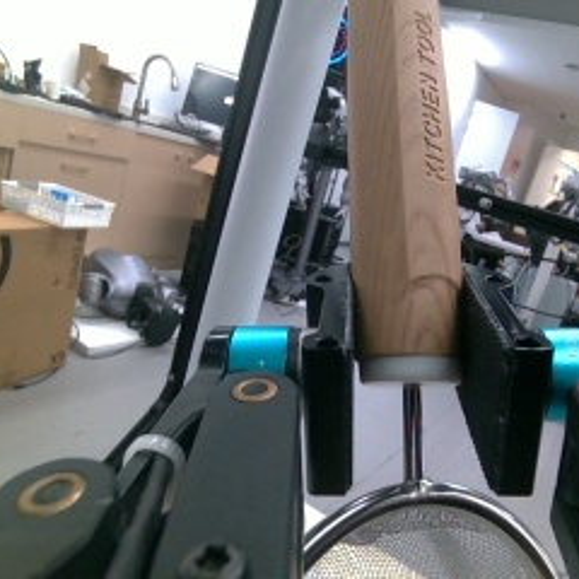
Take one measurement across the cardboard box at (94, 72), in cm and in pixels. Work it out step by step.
True size ≈ 29.1 cm
Edge pixels: (80, 58), (119, 97)
Size in pixels = √((119 - 80)² + (97 - 58)²) = 55 px
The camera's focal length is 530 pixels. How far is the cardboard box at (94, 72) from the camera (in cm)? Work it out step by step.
Distance = focal length · true size / size in pixels = 530 · 29.1 / 55 = 280.4 cm
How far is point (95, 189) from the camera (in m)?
2.63
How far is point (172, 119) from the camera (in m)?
3.28
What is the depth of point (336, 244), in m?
3.96
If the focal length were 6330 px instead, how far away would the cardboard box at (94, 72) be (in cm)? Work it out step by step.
Distance = focal length · true size / size in pixels = 6330 · 29.1 / 55 = 3349.1 cm
